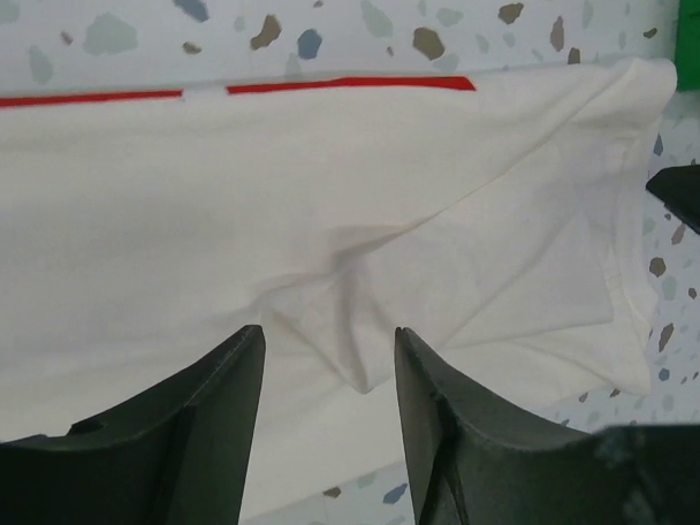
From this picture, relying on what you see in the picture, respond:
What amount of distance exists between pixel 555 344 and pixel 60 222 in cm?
32.1

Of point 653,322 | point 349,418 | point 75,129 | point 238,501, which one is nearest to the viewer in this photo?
point 238,501

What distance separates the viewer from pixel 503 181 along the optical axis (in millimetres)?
288

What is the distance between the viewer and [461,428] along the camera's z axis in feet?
0.230

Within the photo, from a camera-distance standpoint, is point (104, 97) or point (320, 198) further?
point (320, 198)

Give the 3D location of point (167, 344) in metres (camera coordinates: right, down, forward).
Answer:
(-0.092, 0.041, 0.226)

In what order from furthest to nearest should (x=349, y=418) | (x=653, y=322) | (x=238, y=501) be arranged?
(x=653, y=322) > (x=349, y=418) > (x=238, y=501)

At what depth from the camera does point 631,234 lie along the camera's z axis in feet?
1.122

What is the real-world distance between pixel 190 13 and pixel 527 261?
249mm

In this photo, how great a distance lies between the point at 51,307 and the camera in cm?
20.4

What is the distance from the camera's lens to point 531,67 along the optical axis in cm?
28.1

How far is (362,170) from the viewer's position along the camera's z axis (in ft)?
0.818

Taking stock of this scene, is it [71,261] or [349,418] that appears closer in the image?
[71,261]

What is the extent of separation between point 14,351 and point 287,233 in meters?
0.136

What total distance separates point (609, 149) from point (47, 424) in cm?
38.1

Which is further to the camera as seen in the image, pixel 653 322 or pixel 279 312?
pixel 653 322

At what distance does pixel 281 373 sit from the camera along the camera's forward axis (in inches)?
9.93

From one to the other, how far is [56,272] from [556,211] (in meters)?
0.298

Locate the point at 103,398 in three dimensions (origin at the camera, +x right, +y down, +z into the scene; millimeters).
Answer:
(-121, 67, 219)

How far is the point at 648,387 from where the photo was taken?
380 millimetres

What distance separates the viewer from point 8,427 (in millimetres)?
205

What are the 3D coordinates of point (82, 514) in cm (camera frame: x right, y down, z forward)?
(-3.2, 3.0, 5.3)

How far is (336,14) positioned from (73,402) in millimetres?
233
